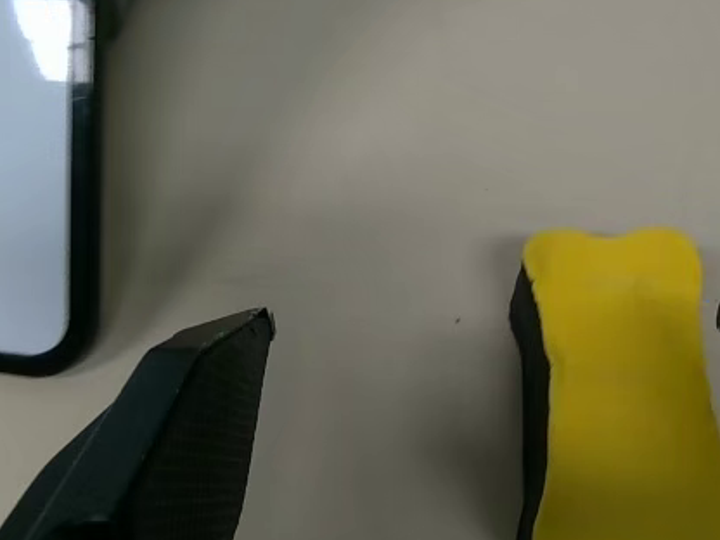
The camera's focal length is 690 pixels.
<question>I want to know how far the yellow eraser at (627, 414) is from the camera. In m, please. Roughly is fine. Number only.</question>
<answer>0.11</answer>
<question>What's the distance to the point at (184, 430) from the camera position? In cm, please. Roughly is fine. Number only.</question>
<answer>7</answer>
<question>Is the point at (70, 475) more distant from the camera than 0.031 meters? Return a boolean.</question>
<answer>true</answer>
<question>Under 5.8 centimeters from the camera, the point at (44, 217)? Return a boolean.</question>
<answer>false</answer>
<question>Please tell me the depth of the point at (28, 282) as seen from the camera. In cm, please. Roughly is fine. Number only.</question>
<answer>14</answer>
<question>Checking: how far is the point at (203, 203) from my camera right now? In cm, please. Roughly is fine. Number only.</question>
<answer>15</answer>
